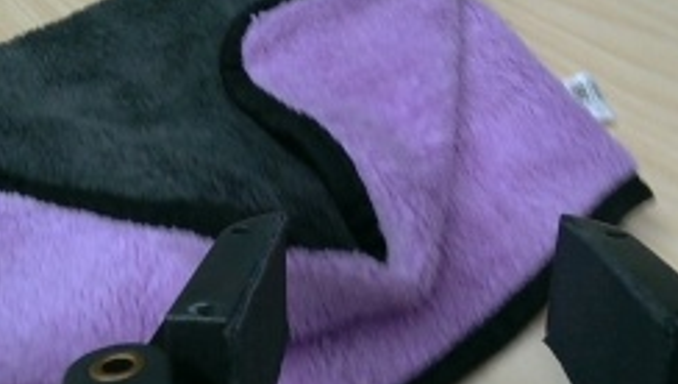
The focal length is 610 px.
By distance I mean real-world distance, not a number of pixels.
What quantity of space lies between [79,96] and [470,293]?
14.5 cm

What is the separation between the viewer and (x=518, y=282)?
0.522ft

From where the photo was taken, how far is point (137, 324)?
14.4cm

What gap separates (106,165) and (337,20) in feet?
0.294

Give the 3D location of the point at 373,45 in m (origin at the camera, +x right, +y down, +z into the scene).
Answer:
(0.012, -0.049, 0.204)

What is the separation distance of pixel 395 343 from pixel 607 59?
0.456ft

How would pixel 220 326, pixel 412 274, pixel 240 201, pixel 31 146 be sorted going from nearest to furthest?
pixel 220 326 < pixel 412 274 < pixel 240 201 < pixel 31 146

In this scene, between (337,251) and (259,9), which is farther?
(259,9)

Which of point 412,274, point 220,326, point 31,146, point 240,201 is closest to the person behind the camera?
point 220,326

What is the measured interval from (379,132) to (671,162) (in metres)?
0.095

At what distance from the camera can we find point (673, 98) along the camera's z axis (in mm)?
206

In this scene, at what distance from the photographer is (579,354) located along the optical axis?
92mm

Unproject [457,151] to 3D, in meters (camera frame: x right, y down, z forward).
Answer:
(0.038, -0.013, 0.194)

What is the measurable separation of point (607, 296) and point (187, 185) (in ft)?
0.398

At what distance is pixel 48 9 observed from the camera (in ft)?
0.874

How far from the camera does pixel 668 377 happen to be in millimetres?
69

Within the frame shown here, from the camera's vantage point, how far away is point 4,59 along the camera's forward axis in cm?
21.5

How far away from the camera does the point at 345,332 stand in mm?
156

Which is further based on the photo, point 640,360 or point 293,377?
point 293,377

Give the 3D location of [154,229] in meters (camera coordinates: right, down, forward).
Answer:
(-0.048, 0.010, 0.158)

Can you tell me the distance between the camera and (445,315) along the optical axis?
0.156m

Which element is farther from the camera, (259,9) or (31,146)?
(259,9)

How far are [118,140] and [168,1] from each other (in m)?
0.072
